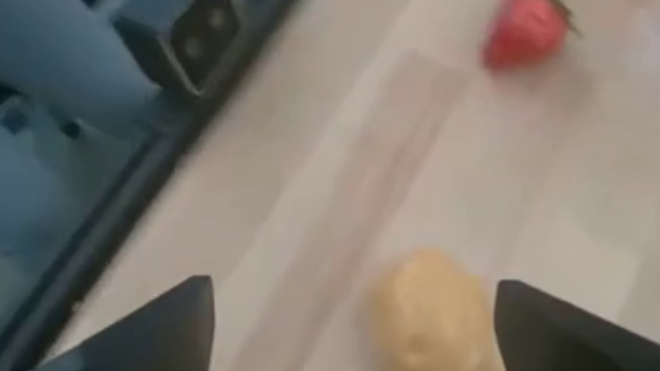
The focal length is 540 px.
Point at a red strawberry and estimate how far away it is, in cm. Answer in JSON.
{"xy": [534, 17], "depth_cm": 22.3}
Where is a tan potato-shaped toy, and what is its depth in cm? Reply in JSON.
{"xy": [431, 301], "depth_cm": 17.8}
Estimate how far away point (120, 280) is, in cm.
23.6
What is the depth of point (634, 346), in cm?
7.7
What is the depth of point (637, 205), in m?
0.22
